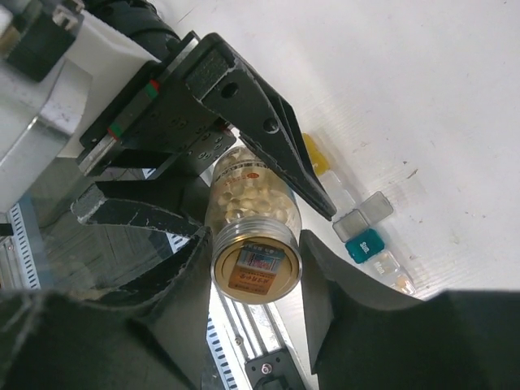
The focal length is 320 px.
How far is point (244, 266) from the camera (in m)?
0.097
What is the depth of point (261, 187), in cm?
16.0
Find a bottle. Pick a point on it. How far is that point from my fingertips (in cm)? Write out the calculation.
Where the fingertips would meet: pixel (258, 234), depth ≈ 14.9 cm
Bottle: pixel (253, 218), depth ≈ 13.9 cm
Forward = object depth − fingertip depth = 13.9 − 14.9 = -1.0 cm
Right of the fingertips ≈ -0.2 cm
Down from the fingertips ≈ -0.8 cm
Total distance = √(forward² + right² + down²) = √((-1.0)² + (-0.2)² + (-0.8)²) = 1.3 cm
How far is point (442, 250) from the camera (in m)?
0.357
